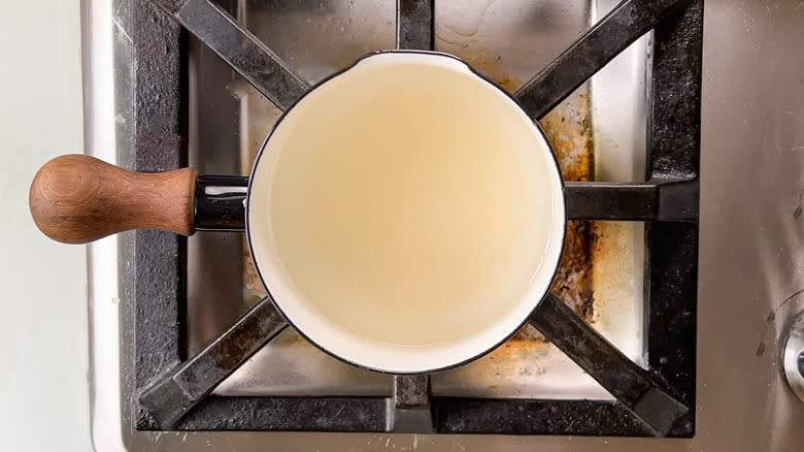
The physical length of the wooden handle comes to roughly 7 centimetres.
